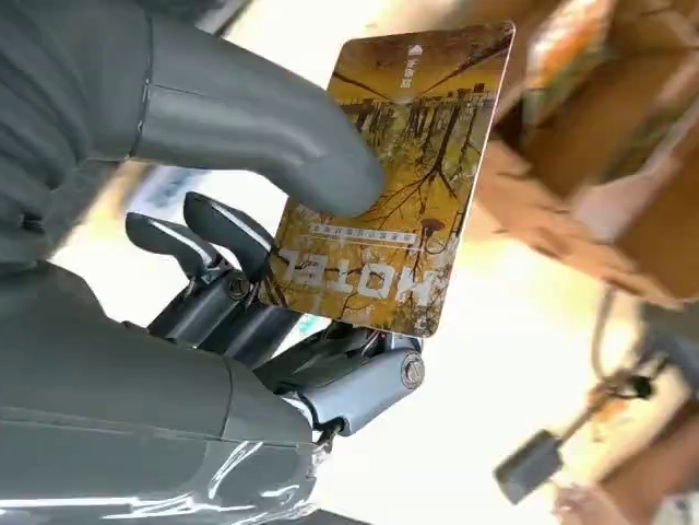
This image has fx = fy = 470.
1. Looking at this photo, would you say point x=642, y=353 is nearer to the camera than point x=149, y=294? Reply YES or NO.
NO
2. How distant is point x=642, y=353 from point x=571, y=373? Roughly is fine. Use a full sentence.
The 3D distance between point x=571, y=373 and point x=642, y=353 comes to 4 inches.
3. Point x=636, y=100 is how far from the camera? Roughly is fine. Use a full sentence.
Judging by eye, point x=636, y=100 is 9 inches from the camera.
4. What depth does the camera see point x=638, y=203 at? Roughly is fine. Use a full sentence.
Looking through the camera, point x=638, y=203 is about 11 inches away.
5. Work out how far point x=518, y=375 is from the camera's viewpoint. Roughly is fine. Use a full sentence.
Point x=518, y=375 lies at roughly 16 inches from the camera.
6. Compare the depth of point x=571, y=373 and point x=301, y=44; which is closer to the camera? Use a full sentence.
Between point x=571, y=373 and point x=301, y=44, the one more in the foreground is point x=301, y=44.
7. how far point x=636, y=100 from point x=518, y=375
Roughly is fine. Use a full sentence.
The direct distance between point x=636, y=100 and point x=518, y=375 works out to 10 inches.
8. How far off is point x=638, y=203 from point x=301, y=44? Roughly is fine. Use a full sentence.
Between point x=301, y=44 and point x=638, y=203, the distance is 9 inches.
